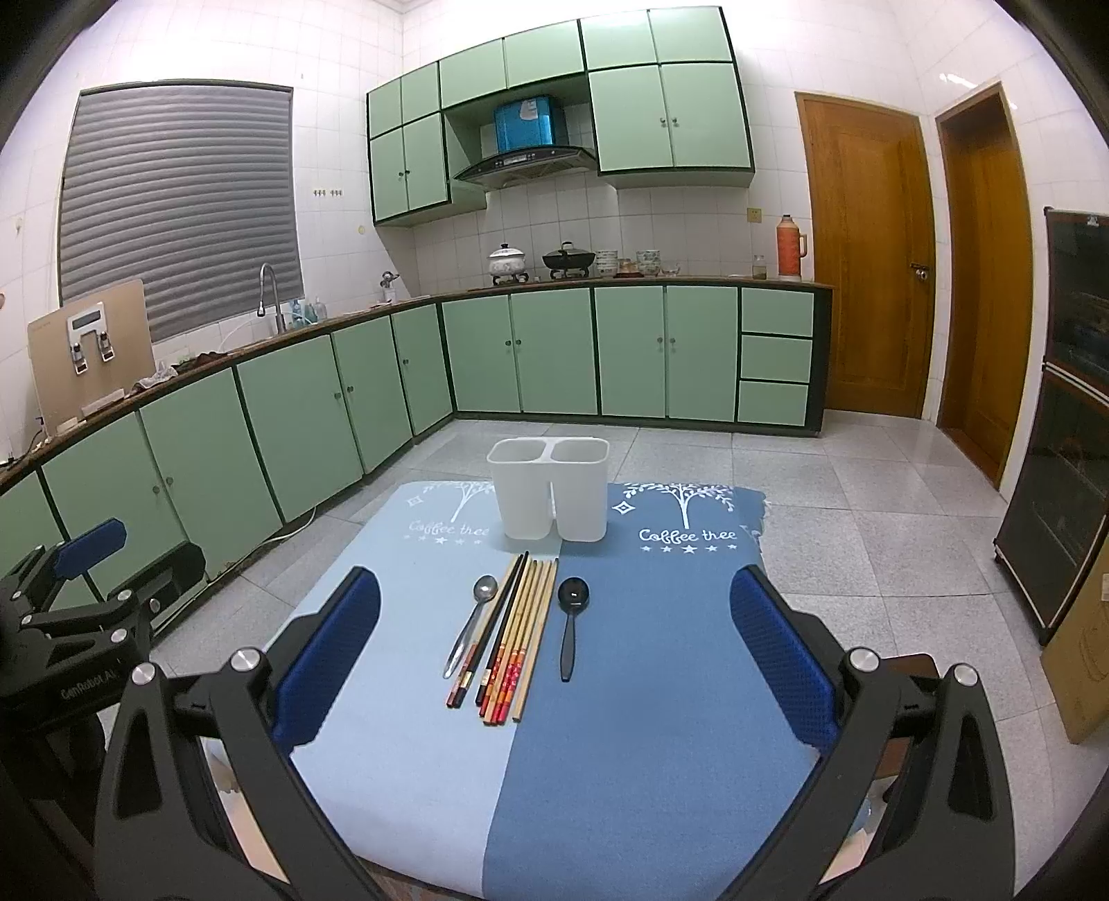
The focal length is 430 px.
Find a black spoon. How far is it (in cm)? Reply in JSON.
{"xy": [572, 592], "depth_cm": 46.1}
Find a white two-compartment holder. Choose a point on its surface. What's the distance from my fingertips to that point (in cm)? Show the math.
Where the fingertips would meet: at (558, 571), depth: about 12.9 cm
White two-compartment holder: at (533, 470), depth: about 52.5 cm
Ahead = object depth - fingertip depth = 52.5 - 12.9 = 39.6 cm
Right of the fingertips: about -2.8 cm
Down from the fingertips: about -1.5 cm
Straight-line distance = sqrt(ahead^2 + right^2 + down^2) = sqrt(39.6^2 + (-2.8)^2 + (-1.5)^2) = 39.7 cm
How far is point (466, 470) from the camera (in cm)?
197.5
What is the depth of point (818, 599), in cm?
100.2
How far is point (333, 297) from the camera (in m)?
2.198
